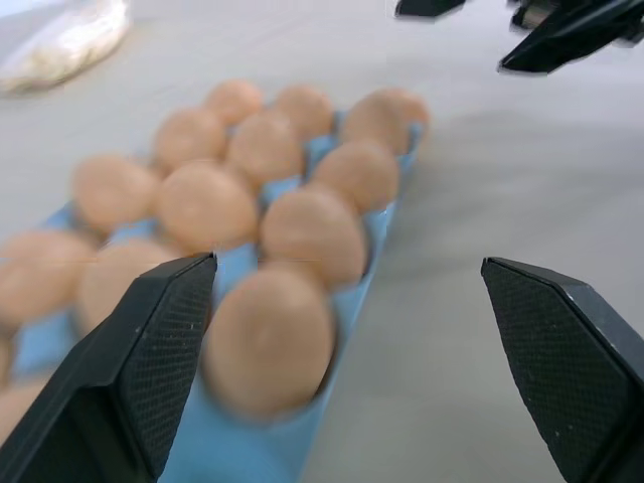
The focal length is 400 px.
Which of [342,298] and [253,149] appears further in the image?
[253,149]

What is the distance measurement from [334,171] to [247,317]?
87 mm

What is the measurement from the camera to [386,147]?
0.21m

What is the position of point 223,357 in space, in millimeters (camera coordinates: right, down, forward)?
(-28, 33, 115)

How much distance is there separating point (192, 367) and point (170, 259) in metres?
0.06

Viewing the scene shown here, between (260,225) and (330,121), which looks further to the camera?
(330,121)

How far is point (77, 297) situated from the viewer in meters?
0.13

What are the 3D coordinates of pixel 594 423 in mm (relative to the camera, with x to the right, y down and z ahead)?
(43, 29, 62)

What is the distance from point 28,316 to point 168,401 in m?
0.10

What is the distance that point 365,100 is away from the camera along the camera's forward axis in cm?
22.2

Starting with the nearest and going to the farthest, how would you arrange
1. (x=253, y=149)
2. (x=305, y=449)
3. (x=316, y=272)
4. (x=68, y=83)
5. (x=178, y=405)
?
1. (x=178, y=405)
2. (x=305, y=449)
3. (x=316, y=272)
4. (x=253, y=149)
5. (x=68, y=83)

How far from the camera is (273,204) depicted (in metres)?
0.16

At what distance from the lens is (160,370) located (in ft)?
0.22

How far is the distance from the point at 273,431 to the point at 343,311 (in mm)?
44

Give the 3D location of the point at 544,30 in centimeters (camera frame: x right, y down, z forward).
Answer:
(9.1, -8.7, 15.9)

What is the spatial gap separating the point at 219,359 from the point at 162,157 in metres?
0.13

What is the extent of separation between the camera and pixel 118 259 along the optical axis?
130mm

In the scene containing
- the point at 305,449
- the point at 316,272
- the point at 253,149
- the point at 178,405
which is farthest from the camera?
the point at 253,149

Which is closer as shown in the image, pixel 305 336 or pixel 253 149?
pixel 305 336

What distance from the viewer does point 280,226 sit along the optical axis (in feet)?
0.49

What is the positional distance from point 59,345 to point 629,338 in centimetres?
14.9

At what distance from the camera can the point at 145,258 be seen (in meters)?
0.13

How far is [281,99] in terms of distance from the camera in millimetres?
227
